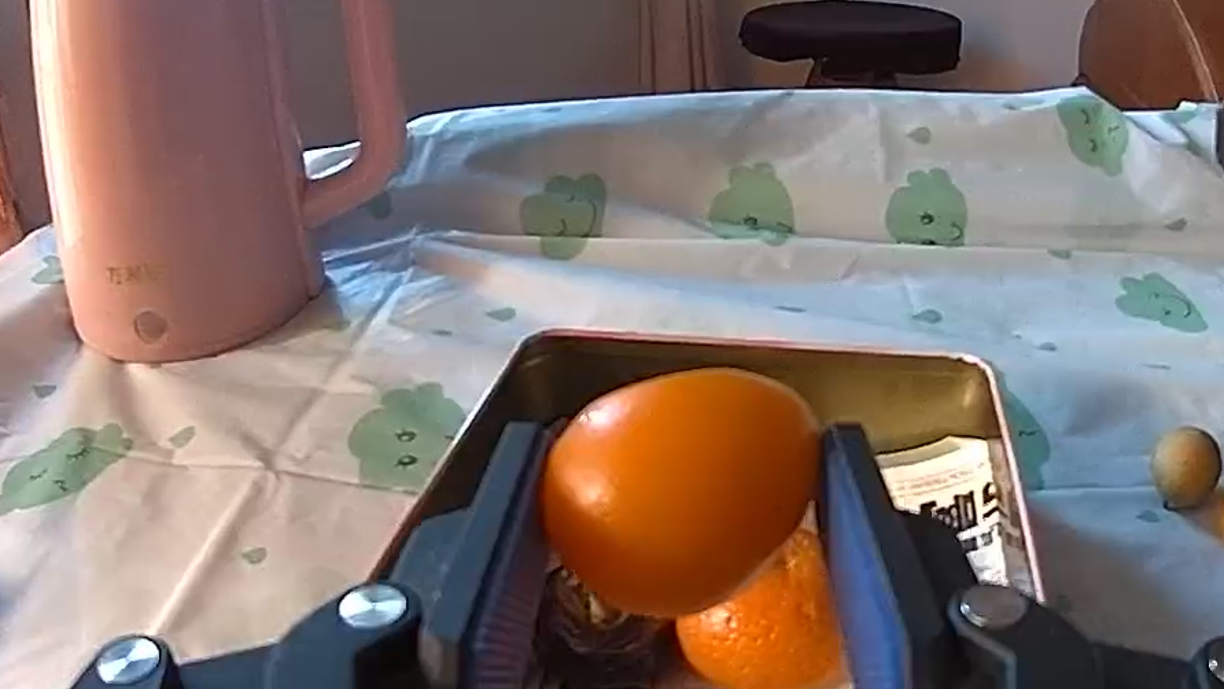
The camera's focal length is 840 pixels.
The small brown round fruit @ [1183, 463] has a depth from the camera of 229 mm.
The orange @ [673, 487] has a depth from the camera of 99 mm.
The pink kettle has a depth from the camera of 324 mm.
